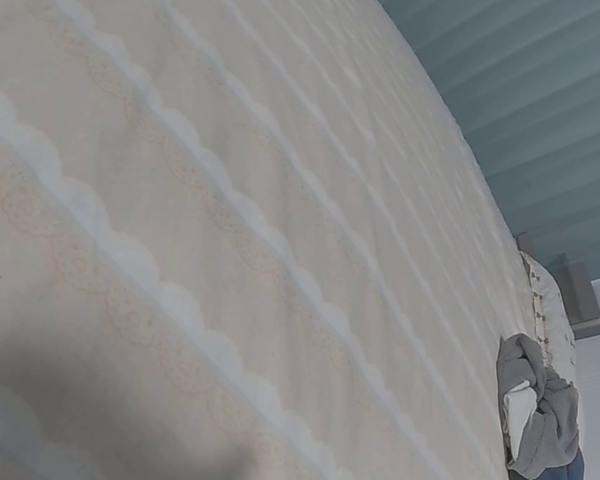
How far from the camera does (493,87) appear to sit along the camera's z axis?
132.4 cm

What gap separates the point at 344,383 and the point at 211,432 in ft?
0.34

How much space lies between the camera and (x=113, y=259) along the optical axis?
13.0 centimetres

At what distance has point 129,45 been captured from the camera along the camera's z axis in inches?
7.16

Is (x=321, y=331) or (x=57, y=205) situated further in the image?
(x=321, y=331)

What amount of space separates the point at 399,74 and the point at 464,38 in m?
0.80

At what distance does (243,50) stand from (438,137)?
580mm

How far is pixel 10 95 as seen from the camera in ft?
0.39

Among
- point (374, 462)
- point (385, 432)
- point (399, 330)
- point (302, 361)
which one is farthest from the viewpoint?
point (399, 330)

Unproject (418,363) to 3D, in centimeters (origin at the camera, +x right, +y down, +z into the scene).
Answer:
(10.5, 10.2, 30.8)

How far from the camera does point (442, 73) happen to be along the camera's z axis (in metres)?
1.35

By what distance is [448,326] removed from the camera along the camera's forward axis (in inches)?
15.60

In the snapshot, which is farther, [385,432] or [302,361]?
[385,432]

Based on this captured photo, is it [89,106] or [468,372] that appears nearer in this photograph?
[89,106]

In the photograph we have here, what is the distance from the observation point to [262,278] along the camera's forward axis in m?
0.19

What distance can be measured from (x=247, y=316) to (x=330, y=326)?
0.07 metres

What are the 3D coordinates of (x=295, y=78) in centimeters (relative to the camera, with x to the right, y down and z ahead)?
(-0.1, -14.0, 31.8)

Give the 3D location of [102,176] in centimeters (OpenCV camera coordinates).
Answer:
(-8.0, -2.9, 14.0)

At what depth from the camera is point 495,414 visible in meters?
0.47

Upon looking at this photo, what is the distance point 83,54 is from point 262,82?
0.459 ft

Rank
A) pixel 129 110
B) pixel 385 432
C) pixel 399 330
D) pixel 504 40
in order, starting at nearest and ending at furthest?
1. pixel 129 110
2. pixel 385 432
3. pixel 399 330
4. pixel 504 40

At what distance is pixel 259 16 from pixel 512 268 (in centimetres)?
96.7

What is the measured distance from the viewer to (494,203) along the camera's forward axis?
3.719 ft
